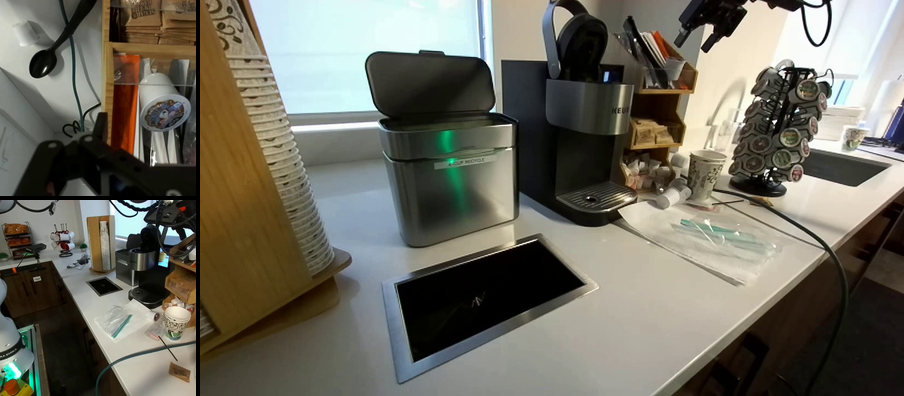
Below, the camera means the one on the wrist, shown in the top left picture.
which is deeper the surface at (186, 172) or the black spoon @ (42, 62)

The black spoon @ (42, 62)

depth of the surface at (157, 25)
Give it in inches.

11.6 inches

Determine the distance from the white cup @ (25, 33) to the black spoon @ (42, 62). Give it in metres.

0.098 metres

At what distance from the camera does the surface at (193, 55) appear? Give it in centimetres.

21.5 centimetres

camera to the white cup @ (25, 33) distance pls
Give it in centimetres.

48.6 centimetres

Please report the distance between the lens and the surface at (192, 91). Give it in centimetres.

22.9 centimetres

